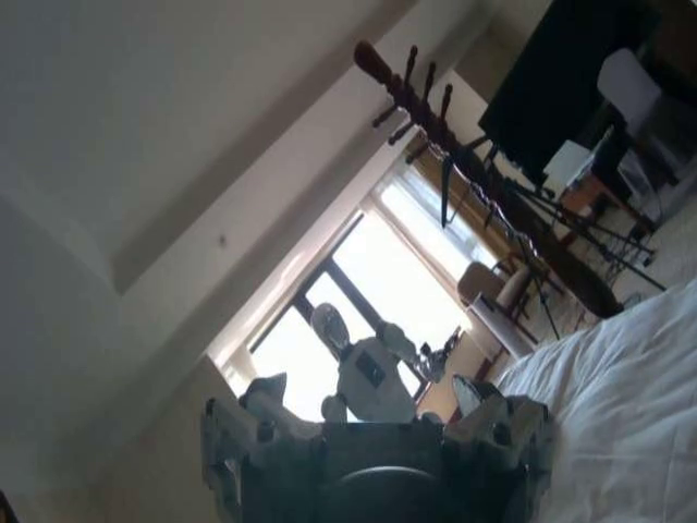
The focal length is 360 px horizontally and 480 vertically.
Of the two, the point at (239, 98) and the point at (471, 229), the farther is the point at (471, 229).
Along the camera's viewing axis, the point at (583, 51) is 12.8 ft out.
The real-world distance between the point at (239, 98) and the point at (371, 218) is approximately 9.8 ft.
The point at (596, 82) sits 13.0 ft from the camera.
Measured in 3D, the distance from the point at (596, 82) to the point at (583, 51) is 1.0 ft.
A string stretched from the point at (468, 158) to the point at (471, 229) would measure 12.7 ft.
